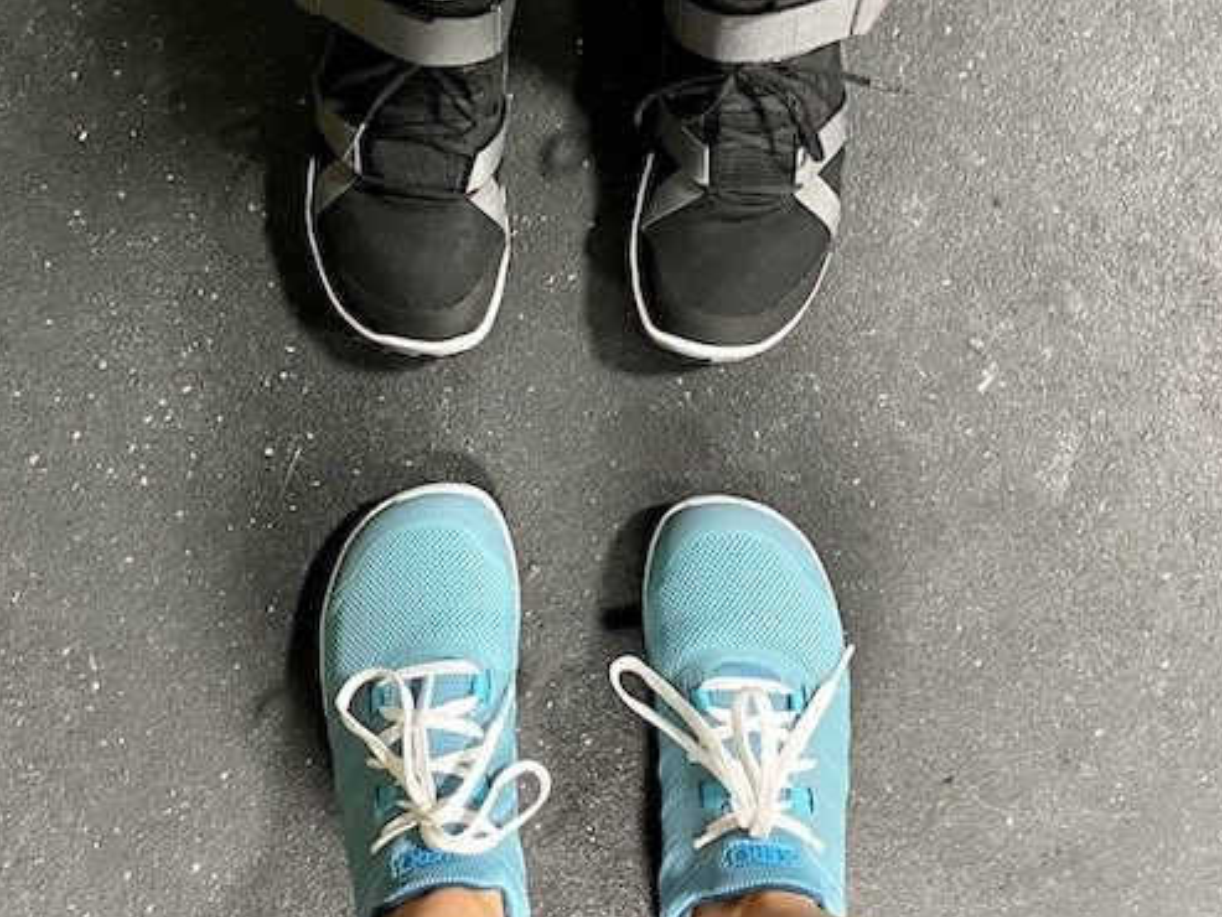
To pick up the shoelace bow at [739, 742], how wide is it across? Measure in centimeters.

roughly 11.6 centimeters

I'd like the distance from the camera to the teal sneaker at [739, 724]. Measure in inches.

I'd estimate 34.9 inches.

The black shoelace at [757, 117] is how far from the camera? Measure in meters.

0.859 meters, roughly.

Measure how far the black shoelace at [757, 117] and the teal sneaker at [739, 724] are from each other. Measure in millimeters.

About 277 millimeters.

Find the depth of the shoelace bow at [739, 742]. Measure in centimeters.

It's roughly 88.3 centimeters from the lens.

